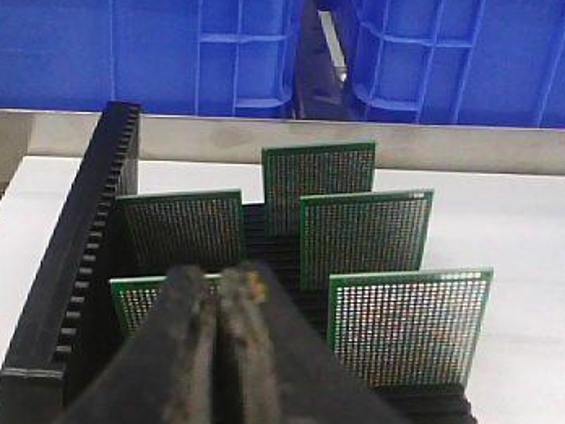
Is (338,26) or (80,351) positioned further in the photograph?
(338,26)

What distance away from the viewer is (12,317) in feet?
1.40

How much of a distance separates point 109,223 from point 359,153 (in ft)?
0.46

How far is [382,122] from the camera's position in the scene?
63.2 centimetres

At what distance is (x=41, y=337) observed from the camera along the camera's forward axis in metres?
0.27

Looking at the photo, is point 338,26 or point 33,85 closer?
point 33,85

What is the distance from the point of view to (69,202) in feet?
1.16

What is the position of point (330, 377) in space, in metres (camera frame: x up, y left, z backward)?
(-0.018, -0.005, -0.090)

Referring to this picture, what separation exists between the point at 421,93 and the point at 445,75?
0.073ft

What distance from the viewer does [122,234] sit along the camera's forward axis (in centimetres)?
38.3

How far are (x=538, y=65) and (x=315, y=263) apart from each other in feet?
1.00

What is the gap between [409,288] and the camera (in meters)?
0.31

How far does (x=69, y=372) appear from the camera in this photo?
0.26 m

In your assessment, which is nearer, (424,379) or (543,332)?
(424,379)

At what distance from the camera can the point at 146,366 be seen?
92 mm

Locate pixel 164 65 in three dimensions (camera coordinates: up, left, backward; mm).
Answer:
(109, 88, -585)

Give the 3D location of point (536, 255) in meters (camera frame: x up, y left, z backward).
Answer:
(-0.027, -0.162, -0.534)

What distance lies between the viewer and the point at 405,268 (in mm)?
411

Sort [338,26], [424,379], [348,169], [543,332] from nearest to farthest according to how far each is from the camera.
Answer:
[424,379] → [348,169] → [543,332] → [338,26]

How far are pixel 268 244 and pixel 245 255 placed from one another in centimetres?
3.9

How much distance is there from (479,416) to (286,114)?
0.30m

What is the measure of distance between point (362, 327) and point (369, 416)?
24.7 centimetres

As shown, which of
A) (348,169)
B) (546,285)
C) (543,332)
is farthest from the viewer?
(546,285)
